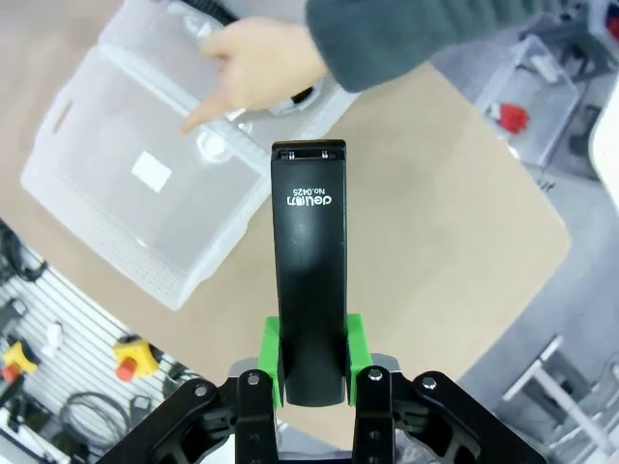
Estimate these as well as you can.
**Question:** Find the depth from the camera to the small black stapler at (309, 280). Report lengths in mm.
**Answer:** The camera is 123 mm from the small black stapler at (309, 280).

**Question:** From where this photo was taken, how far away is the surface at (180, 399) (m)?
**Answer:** The surface at (180, 399) sits about 0.090 m away.

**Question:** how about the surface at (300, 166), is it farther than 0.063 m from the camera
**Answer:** Yes

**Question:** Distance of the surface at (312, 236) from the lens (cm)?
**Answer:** About 12.0 cm.

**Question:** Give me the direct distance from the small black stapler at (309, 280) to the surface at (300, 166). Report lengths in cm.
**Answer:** The distance is about 4.0 cm.

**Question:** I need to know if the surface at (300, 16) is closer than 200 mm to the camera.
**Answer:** No

